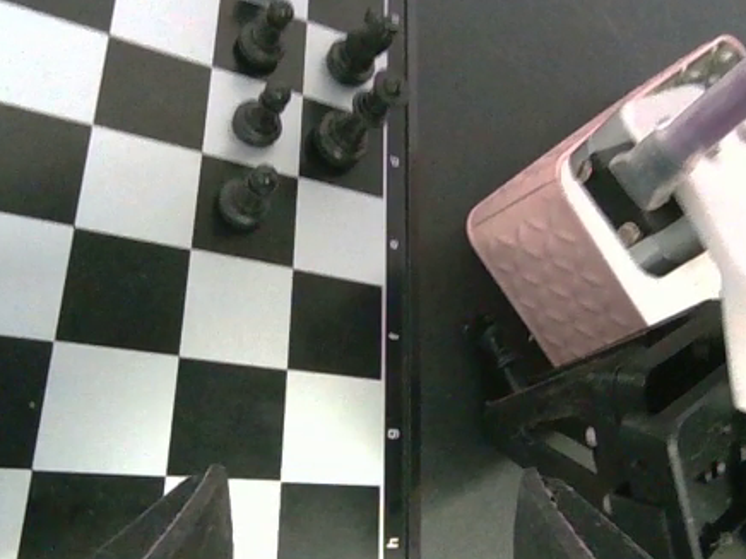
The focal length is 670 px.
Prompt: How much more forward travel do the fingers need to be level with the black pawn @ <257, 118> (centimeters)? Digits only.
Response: 13.6

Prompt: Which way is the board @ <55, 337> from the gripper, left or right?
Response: left

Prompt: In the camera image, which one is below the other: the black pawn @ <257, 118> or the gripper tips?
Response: The gripper tips

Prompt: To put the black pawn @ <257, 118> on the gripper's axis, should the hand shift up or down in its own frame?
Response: up

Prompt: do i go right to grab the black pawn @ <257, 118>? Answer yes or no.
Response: No

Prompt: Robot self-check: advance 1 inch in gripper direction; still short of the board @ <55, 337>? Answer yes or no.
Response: Yes

